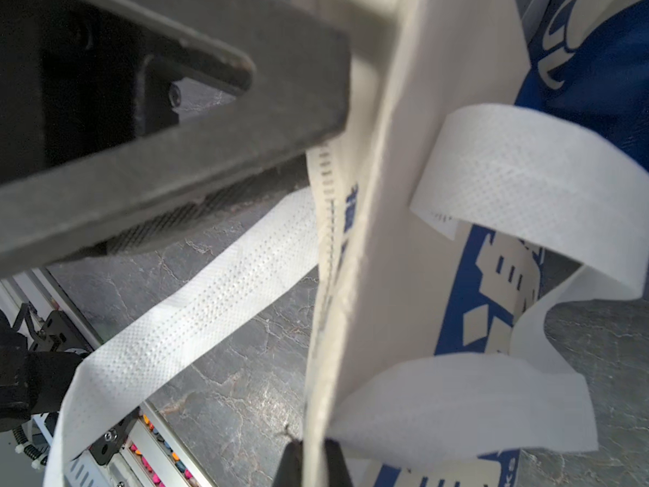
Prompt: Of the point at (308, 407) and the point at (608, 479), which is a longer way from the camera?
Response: the point at (608, 479)

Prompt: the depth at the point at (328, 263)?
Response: 3.3 inches

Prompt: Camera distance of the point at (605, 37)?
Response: 6.5 inches

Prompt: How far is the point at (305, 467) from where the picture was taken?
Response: 3.0 inches

